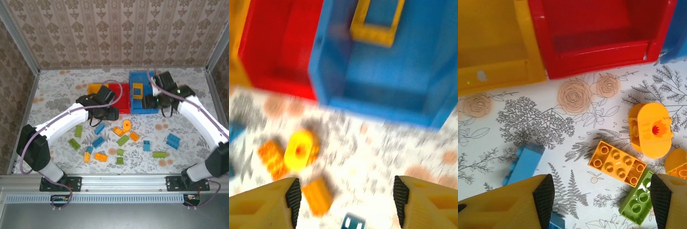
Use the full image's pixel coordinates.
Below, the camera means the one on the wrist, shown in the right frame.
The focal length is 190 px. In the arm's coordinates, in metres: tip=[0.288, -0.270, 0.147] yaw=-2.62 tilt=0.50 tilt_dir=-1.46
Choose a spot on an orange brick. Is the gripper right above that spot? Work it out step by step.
Orange brick: pixel (617, 163)
Where the gripper would land: (578, 144)
Error right in the image ≈ 0.042 m
Error up in the image ≈ -0.021 m
Image right, in the arm's axes = (cos(yaw), sin(yaw)) = (cos(-2.62), sin(-2.62)) = (-0.867, -0.498)
Image up, in the arm's axes = (-sin(yaw), cos(yaw)) = (0.498, -0.867)
Move = error right * image right + error up * image up = 0.042 * (-0.867, -0.498) + (-0.021) * (0.498, -0.867) = (-0.047, -0.003) m
Target = tip + move = (0.288, -0.270) + (-0.047, -0.003) = (0.241, -0.273) m
Distance to move = sqrt((-0.047)^2 + (-0.003)^2) = 0.047 m
Lined up (within 0.02 m)? 0.047 >= 0.02, so no
